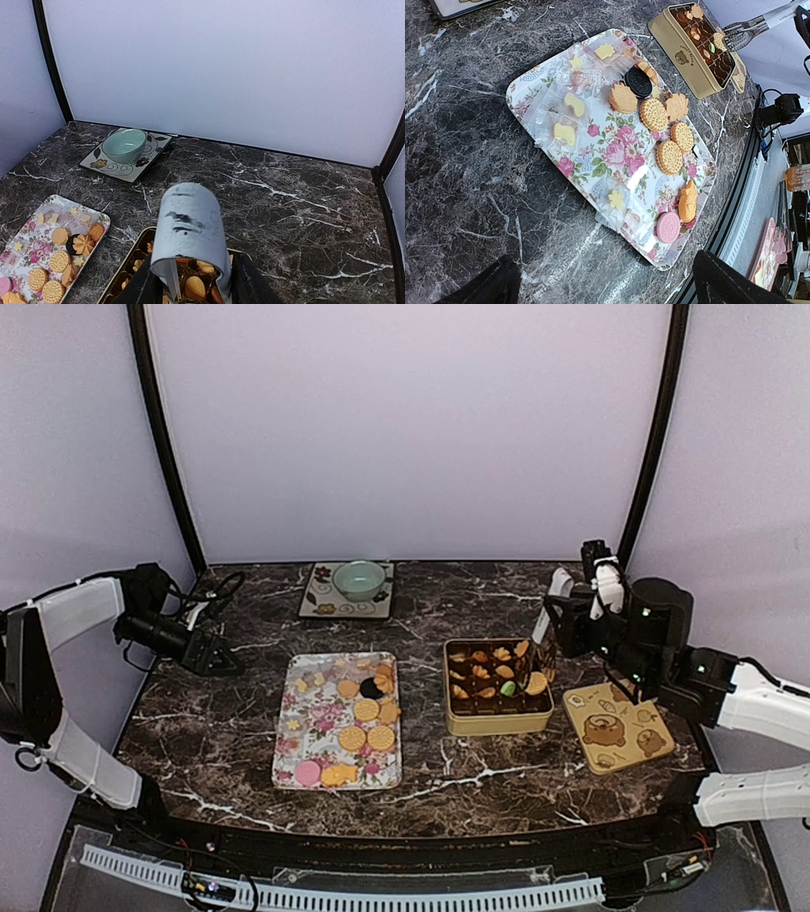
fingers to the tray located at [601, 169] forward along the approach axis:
15 cm
